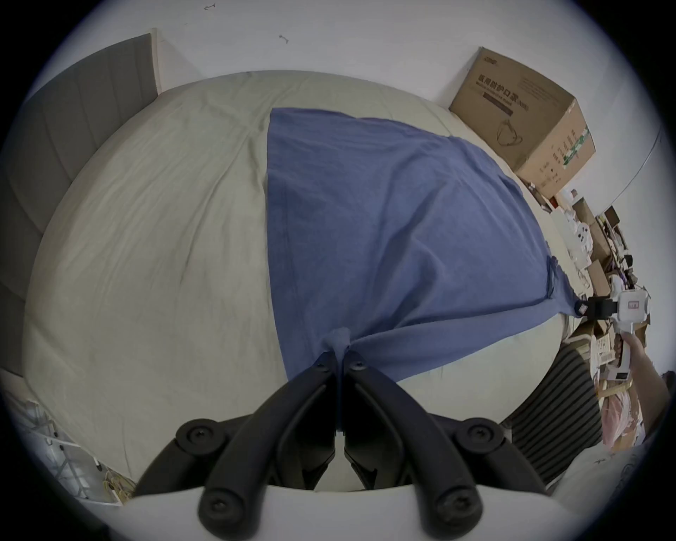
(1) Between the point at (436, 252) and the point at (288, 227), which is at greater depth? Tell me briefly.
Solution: The point at (436, 252), I'd say.
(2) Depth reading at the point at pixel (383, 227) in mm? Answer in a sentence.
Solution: I'd estimate 224 millimetres.
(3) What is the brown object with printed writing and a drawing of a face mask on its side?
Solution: It is a cardboard box.
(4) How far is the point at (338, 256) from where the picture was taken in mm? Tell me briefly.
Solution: 195 millimetres from the camera.
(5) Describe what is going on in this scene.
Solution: A black gripper is holding the edge of a blue cloth spread over a bed with a pale greenish cover. At the right, a person's arm reaches in by a second device that holds another part of the cloth. A cardboard box and a jumble of household items are on the far right side.
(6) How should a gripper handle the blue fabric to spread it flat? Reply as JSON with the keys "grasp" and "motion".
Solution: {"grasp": "pinch the cloth firmly near a corner or edge", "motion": "pull gently outward to draw out the wrinkles, then lower it and let go"}
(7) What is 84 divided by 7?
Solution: It's 12.
